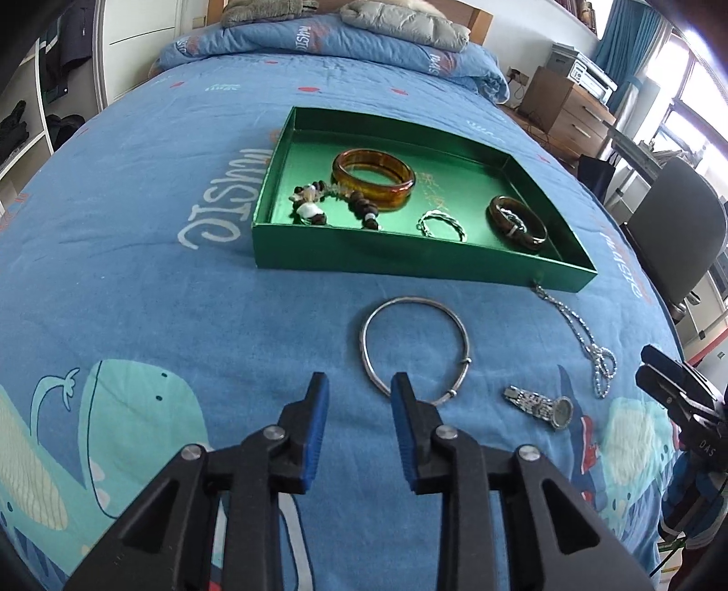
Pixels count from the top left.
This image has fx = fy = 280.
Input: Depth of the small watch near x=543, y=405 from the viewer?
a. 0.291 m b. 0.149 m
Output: b
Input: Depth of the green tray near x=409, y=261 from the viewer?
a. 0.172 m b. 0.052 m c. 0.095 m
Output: a
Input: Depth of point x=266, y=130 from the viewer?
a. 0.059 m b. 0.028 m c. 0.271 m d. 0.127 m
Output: c
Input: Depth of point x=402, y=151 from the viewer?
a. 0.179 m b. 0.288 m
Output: b
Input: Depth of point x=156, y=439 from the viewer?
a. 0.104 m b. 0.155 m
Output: a
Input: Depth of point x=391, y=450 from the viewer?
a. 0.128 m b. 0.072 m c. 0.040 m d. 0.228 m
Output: a
